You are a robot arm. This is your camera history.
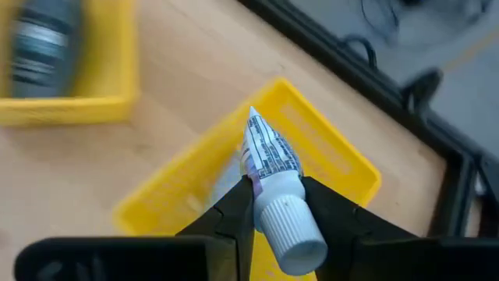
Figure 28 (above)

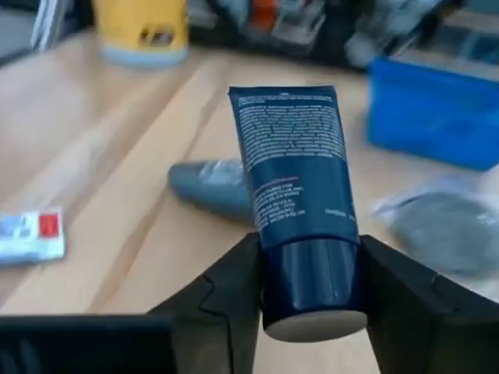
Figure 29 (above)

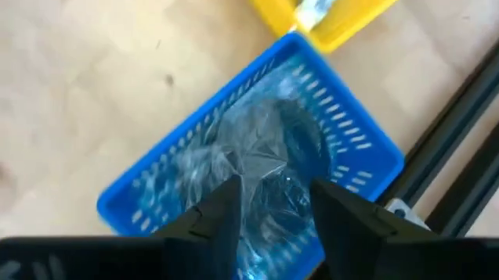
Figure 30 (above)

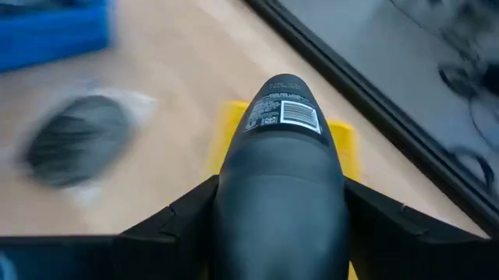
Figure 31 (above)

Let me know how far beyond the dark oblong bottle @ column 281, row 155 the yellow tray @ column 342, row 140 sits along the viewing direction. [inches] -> about 5 inches
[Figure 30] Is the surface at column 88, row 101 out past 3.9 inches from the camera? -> yep
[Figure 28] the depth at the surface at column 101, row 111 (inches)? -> about 6 inches
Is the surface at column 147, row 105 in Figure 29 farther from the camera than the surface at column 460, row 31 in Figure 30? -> yep
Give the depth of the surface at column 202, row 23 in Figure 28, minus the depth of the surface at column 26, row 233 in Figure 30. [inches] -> 4 inches
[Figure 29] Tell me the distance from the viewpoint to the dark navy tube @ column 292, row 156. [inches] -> about 4 inches
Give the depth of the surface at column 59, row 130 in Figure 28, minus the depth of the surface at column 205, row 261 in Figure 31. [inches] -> 4 inches
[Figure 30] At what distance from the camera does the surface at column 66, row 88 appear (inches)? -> about 7 inches
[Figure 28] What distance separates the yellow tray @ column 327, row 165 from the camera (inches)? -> about 8 inches
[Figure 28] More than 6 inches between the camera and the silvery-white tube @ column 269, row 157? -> nope
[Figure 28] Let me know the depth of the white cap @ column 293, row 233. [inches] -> about 3 inches
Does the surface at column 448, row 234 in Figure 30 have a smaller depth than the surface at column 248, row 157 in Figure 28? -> nope
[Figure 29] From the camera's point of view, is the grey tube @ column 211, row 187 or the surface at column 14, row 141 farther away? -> the surface at column 14, row 141
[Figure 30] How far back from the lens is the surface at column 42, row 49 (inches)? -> about 7 inches
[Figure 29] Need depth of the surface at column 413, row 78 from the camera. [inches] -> about 14 inches
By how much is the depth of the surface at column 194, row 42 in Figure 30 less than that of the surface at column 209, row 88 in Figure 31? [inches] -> 3 inches
